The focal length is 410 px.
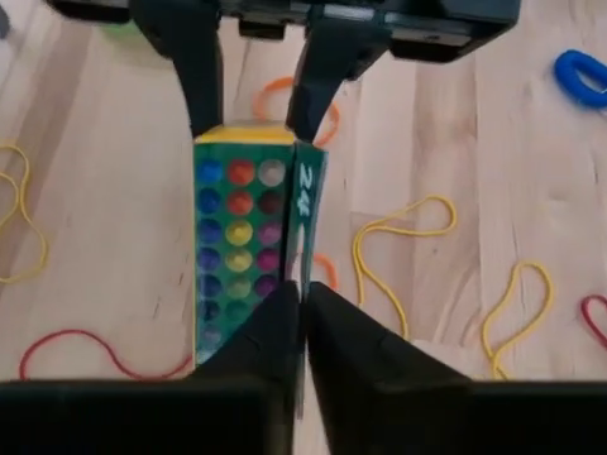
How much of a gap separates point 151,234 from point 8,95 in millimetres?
147

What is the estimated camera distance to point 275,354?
66mm

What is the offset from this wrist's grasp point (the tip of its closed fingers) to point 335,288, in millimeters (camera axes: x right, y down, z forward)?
(20, 19, 156)

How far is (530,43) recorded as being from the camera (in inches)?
14.32

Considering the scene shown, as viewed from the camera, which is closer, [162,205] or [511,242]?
[162,205]

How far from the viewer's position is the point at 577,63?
35.3cm

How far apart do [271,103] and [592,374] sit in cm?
28.1

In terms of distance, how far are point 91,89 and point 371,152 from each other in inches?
8.11

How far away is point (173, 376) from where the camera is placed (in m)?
0.23

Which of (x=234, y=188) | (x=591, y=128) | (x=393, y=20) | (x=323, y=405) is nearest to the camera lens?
(x=323, y=405)

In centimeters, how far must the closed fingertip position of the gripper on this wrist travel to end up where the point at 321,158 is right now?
3.9

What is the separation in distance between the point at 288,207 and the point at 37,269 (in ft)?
0.67

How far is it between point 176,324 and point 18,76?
0.21 metres

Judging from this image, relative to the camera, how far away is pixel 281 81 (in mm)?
308

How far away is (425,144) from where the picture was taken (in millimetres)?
313

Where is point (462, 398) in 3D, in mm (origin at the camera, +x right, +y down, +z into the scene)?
(14, 15, 37)

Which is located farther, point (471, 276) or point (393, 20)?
point (471, 276)

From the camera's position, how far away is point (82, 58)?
0.29 metres

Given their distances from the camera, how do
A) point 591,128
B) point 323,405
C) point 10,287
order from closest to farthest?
1. point 323,405
2. point 10,287
3. point 591,128

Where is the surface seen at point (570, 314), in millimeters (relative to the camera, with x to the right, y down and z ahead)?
(178, 58, 289)

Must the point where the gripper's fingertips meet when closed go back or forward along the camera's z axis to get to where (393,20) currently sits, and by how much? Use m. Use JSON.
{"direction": "forward", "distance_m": 0.045}

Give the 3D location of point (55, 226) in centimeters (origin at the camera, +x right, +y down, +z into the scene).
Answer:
(-15.8, 0.0, 24.6)

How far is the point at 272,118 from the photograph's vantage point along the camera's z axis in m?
0.30

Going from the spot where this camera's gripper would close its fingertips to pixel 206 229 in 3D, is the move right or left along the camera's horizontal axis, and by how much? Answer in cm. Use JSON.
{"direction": "left", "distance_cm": 2.7}

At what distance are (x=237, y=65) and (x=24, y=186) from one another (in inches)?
6.77

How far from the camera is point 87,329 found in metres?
0.23

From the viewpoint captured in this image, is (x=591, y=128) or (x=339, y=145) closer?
(x=339, y=145)
